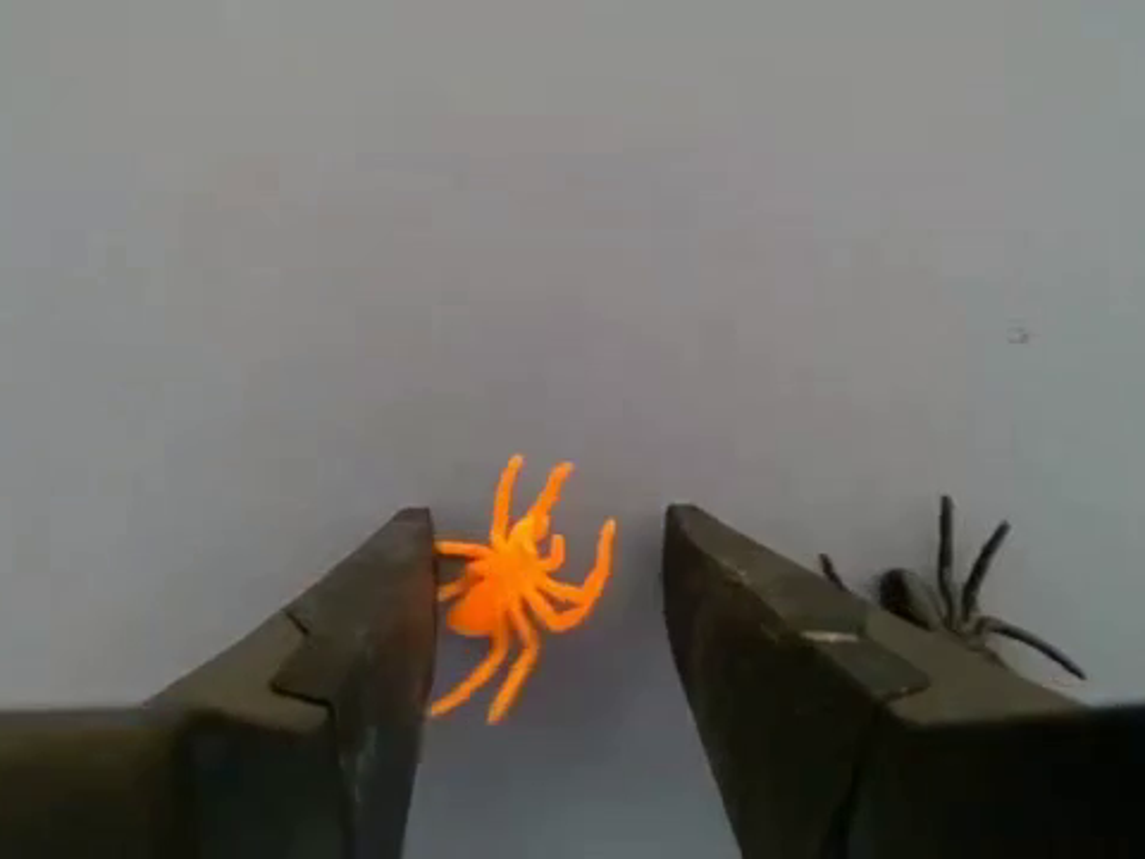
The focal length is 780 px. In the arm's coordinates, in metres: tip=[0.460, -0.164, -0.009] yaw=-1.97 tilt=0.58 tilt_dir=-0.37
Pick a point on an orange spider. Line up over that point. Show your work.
Orange spider: at (521, 576)
Spot straight below the gripper: (542, 560)
Error right in the picture: about -0.003 m
Error up in the picture: about -0.002 m
Picture right, in the arm's axes = (cos(yaw), sin(yaw)) = (cos(-1.97), sin(-1.97)) = (-0.389, -0.921)
Picture up, in the arm's axes = (-sin(yaw), cos(yaw)) = (0.921, -0.389)
Move = error right * picture right + error up * picture up = -0.003 * (-0.389, -0.921) + (-0.002) * (0.921, -0.389) = (-0.001, 0.004) m
Target = tip + move = (0.460, -0.164) + (-0.001, 0.004) = (0.459, -0.160) m
Distance to move = sqrt((-0.001)^2 + 0.004^2) = 0.004 m
Lined up already (within 0.02 m)? 0.004 < 0.02, so yes
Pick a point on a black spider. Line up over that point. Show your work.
Black spider: at (948, 595)
Spot straight below the gripper: (542, 560)
Error right in the picture: about 0.052 m
Error up in the picture: about -0.005 m
Picture right, in the arm's axes = (cos(yaw), sin(yaw)) = (cos(-1.97), sin(-1.97)) = (-0.389, -0.921)
Picture up, in the arm's axes = (-sin(yaw), cos(yaw)) = (0.921, -0.389)
Move = error right * picture right + error up * picture up = 0.052 * (-0.389, -0.921) + (-0.005) * (0.921, -0.389) = (-0.025, -0.046) m
Target = tip + move = (0.460, -0.164) + (-0.025, -0.046) = (0.435, -0.210) m
Distance to move = sqrt((-0.025)^2 + (-0.046)^2) = 0.052 m
Lined up already (within 0.02 m)? 0.052 >= 0.02, so no
